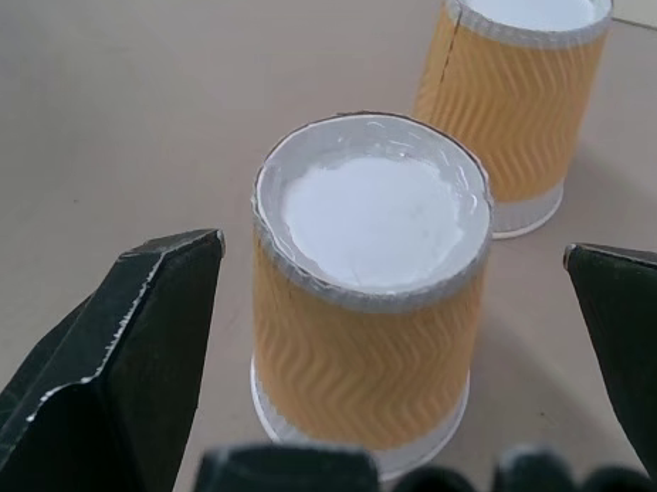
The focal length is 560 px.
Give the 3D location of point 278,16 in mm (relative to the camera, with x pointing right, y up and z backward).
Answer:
(-29, 137, -330)

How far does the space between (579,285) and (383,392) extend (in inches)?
2.26

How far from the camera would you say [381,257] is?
118mm

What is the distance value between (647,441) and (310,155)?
0.091 meters

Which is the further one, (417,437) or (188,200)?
(188,200)

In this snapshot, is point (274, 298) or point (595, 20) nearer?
point (274, 298)

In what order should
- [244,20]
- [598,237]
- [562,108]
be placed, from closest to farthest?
[562,108] < [598,237] < [244,20]

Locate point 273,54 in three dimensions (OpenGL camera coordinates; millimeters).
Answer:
(-30, 104, -303)

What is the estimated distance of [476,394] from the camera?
0.591 ft

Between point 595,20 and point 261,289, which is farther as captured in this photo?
point 595,20

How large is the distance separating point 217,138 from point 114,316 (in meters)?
0.203

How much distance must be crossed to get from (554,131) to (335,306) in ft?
0.387

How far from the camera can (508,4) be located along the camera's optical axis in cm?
18.3

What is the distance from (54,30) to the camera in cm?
31.5

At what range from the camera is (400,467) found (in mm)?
165

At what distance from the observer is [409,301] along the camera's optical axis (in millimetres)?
114

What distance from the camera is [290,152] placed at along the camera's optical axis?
13.4cm

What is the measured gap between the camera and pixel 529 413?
176 millimetres

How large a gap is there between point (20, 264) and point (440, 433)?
16.2 centimetres

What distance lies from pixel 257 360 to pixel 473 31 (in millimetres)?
123

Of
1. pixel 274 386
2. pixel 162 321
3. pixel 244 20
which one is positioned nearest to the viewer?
pixel 162 321

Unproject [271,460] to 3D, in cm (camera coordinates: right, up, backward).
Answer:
(-0.5, -1.9, -5.1)

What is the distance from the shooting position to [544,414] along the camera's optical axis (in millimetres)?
176
